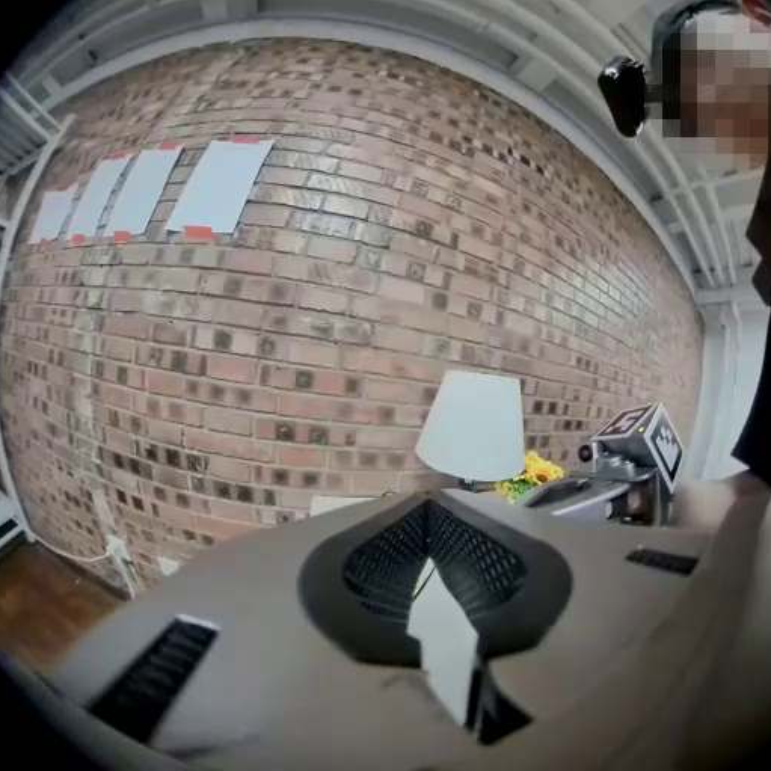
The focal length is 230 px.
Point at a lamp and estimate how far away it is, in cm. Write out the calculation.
Position in the image: (471, 427)
Opposite edges: (469, 371), (469, 482)
Size in the image = 482 - 371 = 111 px
Real size ~ 17.8 cm
Distance = focal length * real size / size in the image = 230 * 17.8 / 111 = 36.9 cm
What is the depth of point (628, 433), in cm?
16.5
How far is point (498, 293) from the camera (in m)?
0.606
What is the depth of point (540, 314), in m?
0.663
